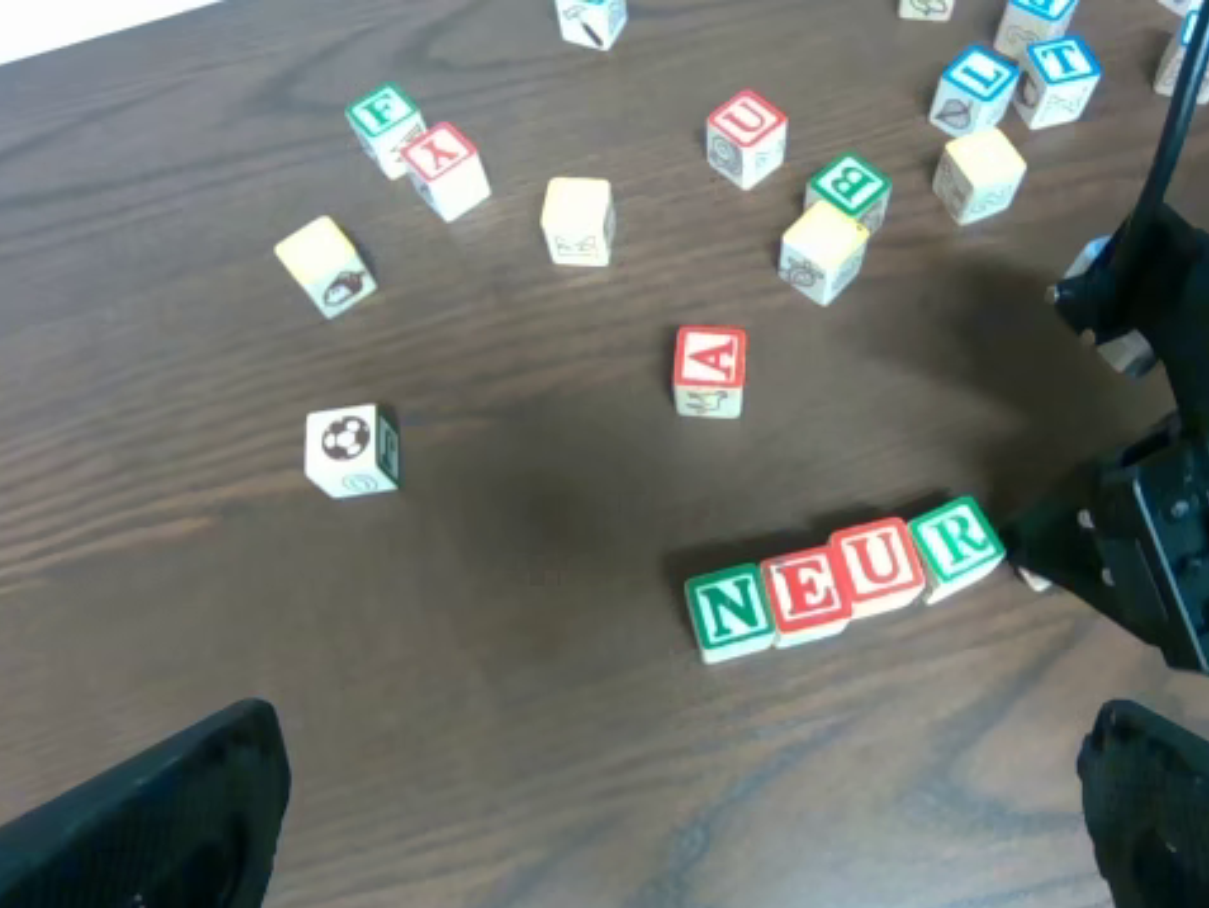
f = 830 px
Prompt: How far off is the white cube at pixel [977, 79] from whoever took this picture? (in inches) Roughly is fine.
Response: It's roughly 16in from the lens.

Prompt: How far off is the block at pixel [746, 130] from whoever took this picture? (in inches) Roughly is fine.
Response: It's roughly 16in from the lens.

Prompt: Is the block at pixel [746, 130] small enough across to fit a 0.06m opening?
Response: yes

